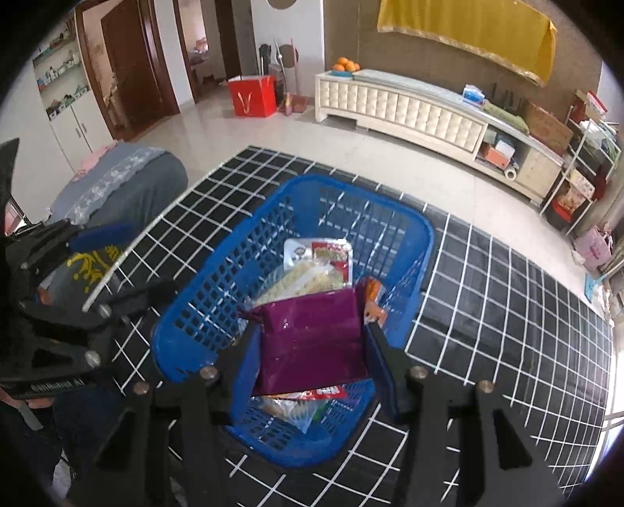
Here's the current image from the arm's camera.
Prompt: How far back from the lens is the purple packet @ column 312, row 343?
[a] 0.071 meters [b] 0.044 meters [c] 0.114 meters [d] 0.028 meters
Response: c

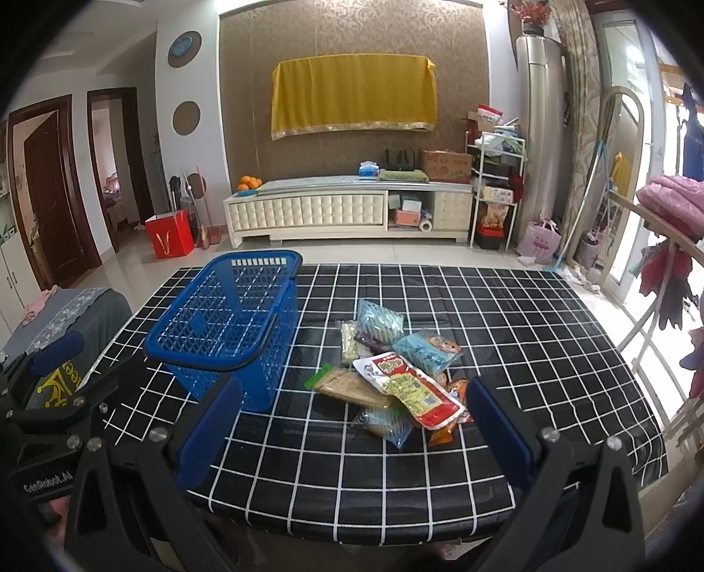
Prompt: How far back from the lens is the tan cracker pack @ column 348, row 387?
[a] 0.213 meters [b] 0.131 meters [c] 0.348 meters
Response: c

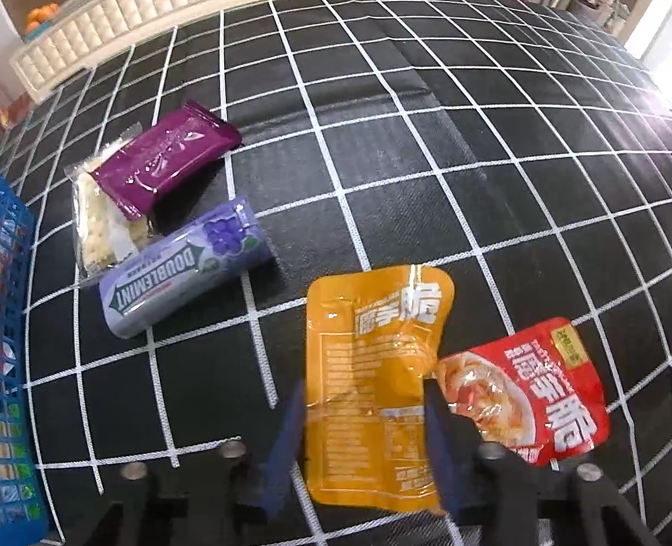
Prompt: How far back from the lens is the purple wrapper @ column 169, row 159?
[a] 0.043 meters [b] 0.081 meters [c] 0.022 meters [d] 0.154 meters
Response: d

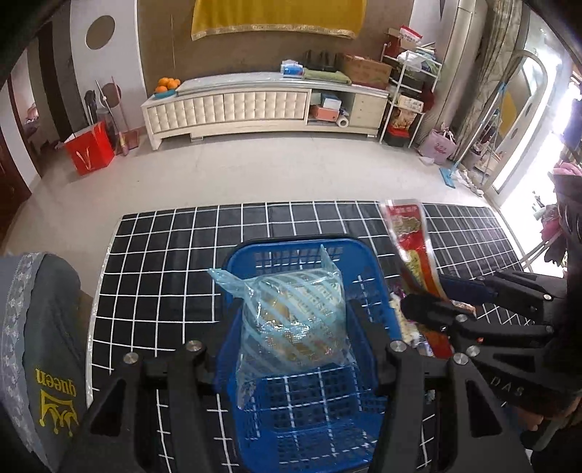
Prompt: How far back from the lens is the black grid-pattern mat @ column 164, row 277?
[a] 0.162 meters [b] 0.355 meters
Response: b

